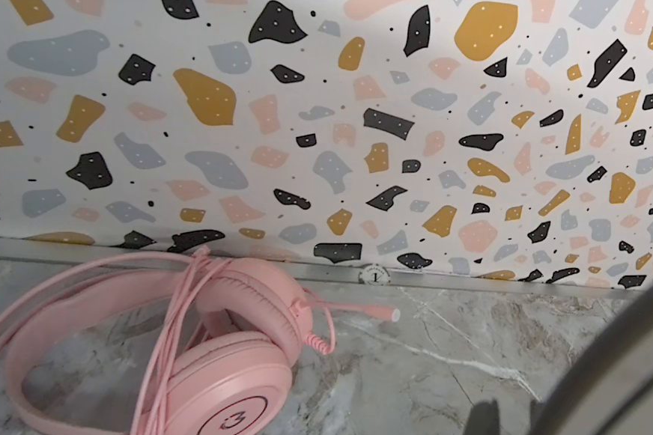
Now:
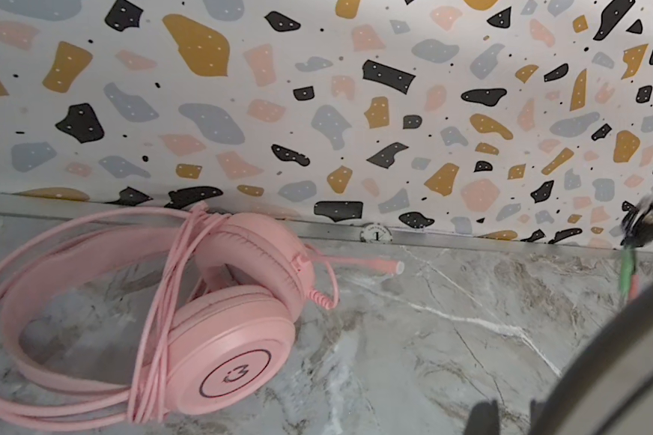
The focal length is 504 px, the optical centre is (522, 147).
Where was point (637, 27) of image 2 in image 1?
[630, 75]
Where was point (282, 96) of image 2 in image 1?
[285, 143]
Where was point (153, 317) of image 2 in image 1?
[154, 365]
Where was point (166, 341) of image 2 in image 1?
[166, 388]
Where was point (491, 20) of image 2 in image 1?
[488, 70]
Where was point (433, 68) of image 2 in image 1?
[431, 115]
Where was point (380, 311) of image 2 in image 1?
[377, 354]
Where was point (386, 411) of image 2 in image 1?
out of view
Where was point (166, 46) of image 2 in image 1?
[176, 97]
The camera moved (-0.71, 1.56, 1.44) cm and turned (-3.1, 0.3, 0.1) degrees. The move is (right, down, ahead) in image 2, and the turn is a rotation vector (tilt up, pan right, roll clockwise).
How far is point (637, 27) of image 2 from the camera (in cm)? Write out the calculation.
Match in image 1: (630, 75)
Lens distortion: small, but non-square pixels can throw off triangulation
Estimated depth ≈ 56.0 cm
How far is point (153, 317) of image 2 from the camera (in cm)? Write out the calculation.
Match in image 1: (154, 365)
Lens distortion: small, but non-square pixels can throw off triangulation
Estimated depth ≈ 36.0 cm
